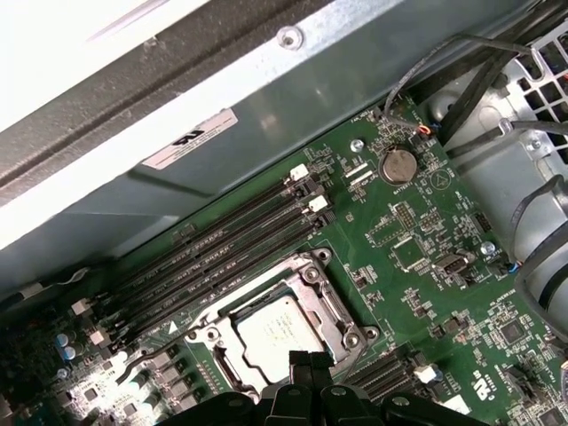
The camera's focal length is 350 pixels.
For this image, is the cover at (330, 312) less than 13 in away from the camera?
yes

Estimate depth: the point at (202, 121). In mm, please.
about 67 mm

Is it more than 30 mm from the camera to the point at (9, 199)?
yes

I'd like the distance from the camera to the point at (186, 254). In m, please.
about 0.214 m

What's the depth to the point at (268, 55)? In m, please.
about 0.066 m

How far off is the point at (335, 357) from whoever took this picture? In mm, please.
about 207 mm

